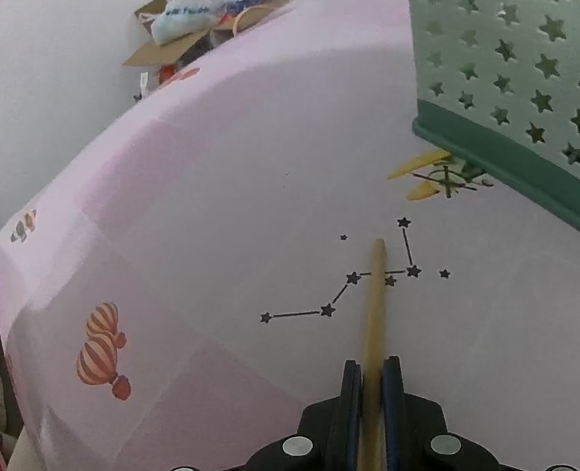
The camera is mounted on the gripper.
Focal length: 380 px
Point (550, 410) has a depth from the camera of 91 mm.
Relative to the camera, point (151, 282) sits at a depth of 179 mm.
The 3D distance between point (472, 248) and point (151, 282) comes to 149 mm.
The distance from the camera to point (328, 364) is 127 mm.
